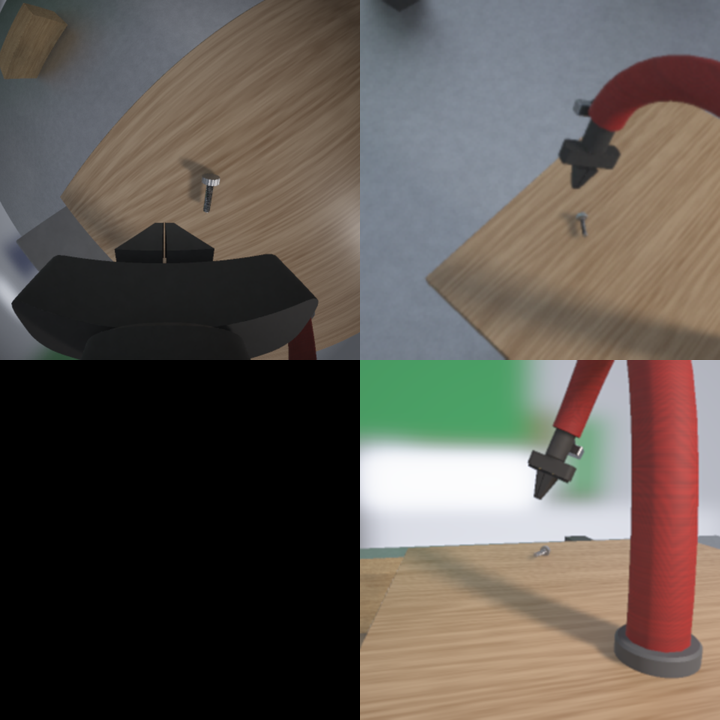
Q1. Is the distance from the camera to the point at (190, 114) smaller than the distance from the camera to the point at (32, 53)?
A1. Yes

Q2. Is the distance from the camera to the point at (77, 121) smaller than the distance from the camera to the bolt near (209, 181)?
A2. No

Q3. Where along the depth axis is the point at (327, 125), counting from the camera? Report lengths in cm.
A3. 17.4 centimeters

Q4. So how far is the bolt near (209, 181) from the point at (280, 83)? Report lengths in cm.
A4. 15.6 centimeters

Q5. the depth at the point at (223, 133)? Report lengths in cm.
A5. 21.8 centimeters

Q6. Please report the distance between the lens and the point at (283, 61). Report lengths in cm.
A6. 16.2 centimeters

